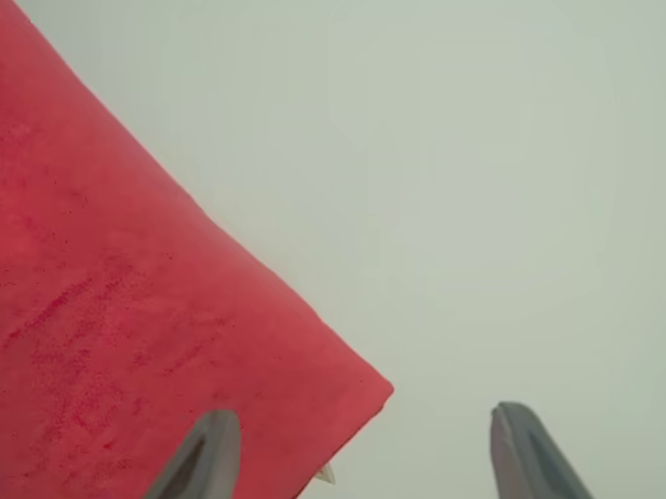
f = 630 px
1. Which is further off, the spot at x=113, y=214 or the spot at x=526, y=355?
The spot at x=526, y=355.
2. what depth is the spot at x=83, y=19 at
33.3 inches.
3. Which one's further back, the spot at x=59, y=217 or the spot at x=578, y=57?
The spot at x=578, y=57.
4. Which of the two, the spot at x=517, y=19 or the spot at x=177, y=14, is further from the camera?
The spot at x=177, y=14.
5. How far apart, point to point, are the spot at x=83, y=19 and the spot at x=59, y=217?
30.7 inches.
